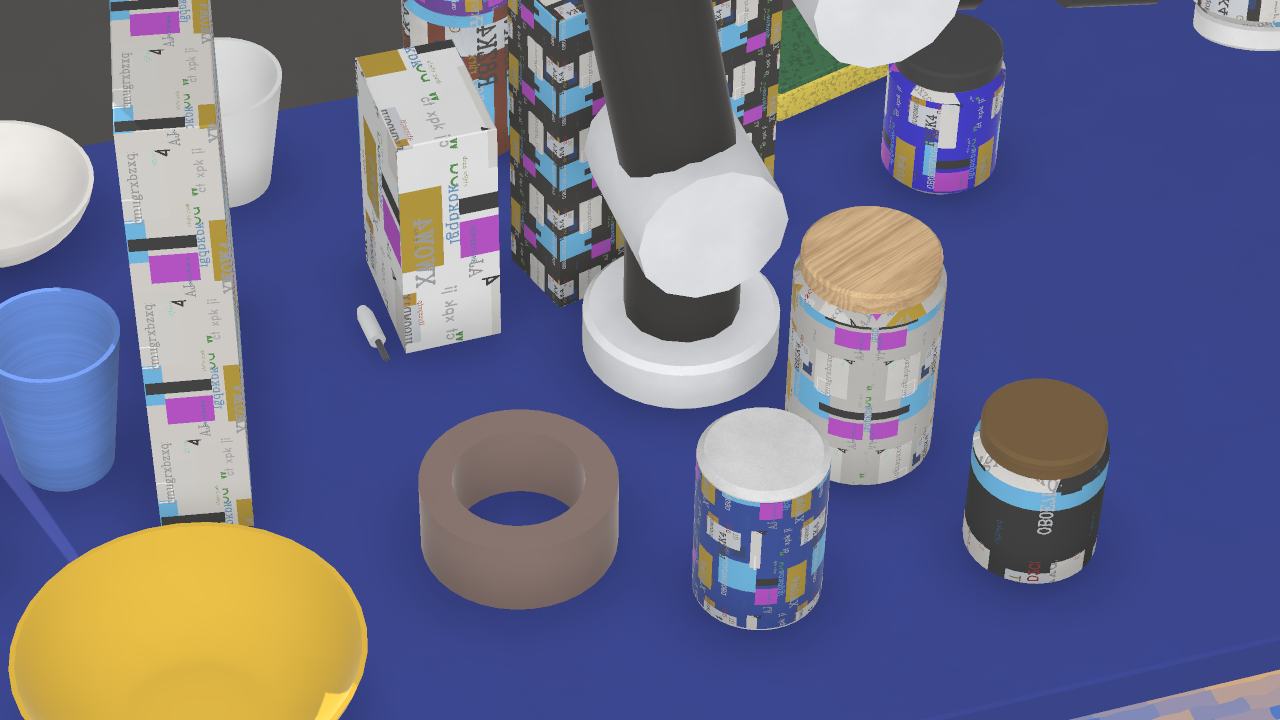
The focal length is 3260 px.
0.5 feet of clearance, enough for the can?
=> Yes.
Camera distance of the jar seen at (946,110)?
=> 6.8 feet.
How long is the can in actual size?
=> 0.4 feet.
